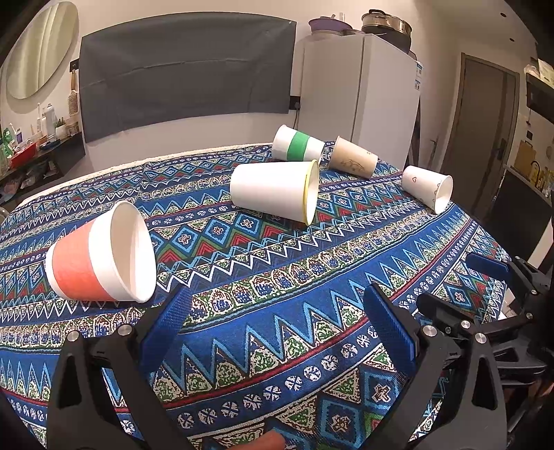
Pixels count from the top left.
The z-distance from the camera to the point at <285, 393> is 0.101 meters.
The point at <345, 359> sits 0.120 meters from the camera.
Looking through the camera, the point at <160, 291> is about 0.150 meters away.
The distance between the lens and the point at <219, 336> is 0.130 meters.
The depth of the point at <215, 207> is 0.262 meters.
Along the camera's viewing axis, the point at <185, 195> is 0.283 meters out.
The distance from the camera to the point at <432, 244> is 0.233 meters.
